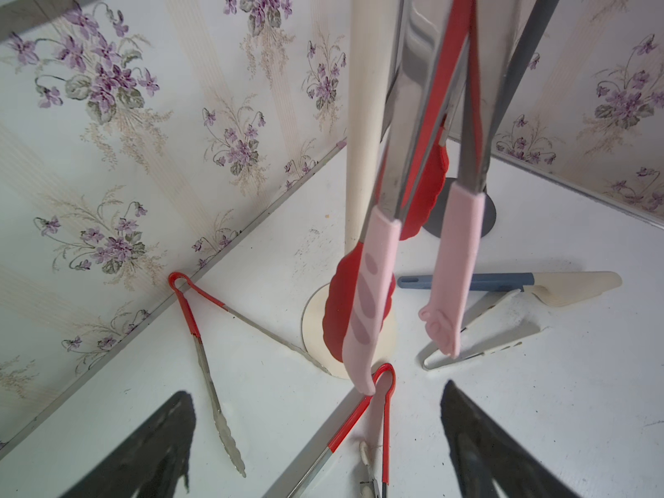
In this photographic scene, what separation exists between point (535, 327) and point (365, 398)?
0.852 feet

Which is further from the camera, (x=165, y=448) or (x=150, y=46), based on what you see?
(x=150, y=46)

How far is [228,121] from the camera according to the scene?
1.381 ft

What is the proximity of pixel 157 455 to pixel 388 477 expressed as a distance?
1.077 ft

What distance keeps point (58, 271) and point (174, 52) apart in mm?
292

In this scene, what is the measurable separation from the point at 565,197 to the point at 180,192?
0.658m

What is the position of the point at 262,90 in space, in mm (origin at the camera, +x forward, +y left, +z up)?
(444, 113, 240)

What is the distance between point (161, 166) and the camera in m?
0.373

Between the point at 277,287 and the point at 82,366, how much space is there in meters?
0.314

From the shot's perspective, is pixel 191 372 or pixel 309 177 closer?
pixel 191 372

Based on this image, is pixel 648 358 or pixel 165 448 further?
pixel 648 358

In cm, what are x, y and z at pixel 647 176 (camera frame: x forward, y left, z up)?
(52.7, -56.2, 12.2)

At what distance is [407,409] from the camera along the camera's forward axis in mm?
365

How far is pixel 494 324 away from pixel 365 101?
1.292 ft

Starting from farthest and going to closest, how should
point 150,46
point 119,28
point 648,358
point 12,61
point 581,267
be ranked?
point 581,267 > point 648,358 > point 150,46 > point 119,28 > point 12,61

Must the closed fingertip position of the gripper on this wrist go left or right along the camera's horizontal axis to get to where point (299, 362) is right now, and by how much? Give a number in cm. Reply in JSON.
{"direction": "left", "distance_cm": 4.3}

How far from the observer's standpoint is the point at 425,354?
1.306 feet

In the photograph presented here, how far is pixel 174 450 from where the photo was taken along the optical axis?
0.268 feet

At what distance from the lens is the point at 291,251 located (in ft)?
1.620

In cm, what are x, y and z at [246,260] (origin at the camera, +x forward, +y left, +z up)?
(48.9, 15.2, -1.9)

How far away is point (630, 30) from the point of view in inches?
16.96

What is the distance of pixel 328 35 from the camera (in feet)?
1.612

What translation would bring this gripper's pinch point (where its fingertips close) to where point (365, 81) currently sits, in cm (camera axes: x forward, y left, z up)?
(2.7, -1.9, 11.8)

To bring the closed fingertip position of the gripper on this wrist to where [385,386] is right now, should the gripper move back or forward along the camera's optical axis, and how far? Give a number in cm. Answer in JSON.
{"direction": "forward", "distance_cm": 28.1}

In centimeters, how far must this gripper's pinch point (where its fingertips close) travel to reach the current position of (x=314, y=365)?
31.9

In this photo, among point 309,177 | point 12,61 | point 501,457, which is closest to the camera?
point 501,457

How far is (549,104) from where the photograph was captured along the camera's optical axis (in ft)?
1.799
